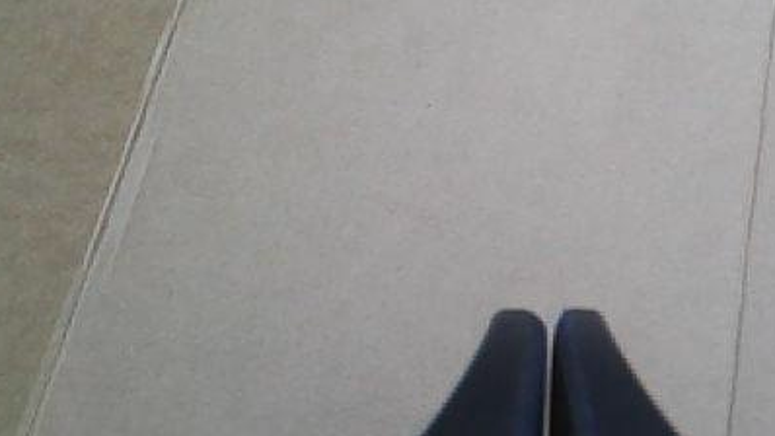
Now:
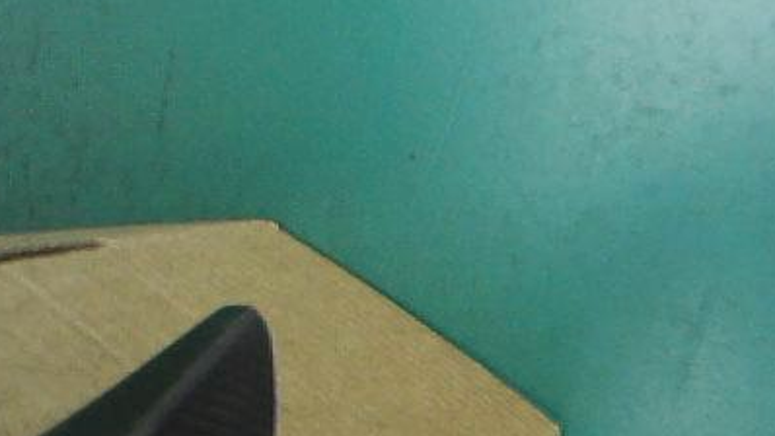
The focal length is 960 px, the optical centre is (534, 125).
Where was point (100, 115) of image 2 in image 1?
out of view
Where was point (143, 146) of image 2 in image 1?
out of view
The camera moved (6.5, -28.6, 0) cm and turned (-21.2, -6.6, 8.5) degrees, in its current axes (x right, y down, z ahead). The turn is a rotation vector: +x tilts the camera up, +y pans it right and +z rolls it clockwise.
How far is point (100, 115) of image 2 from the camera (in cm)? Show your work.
Same point in image 1: out of view, so can't triangulate
Depth ≈ 28.9 cm
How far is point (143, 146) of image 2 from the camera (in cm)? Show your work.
Same point in image 1: out of view, so can't triangulate
Depth ≈ 28.5 cm
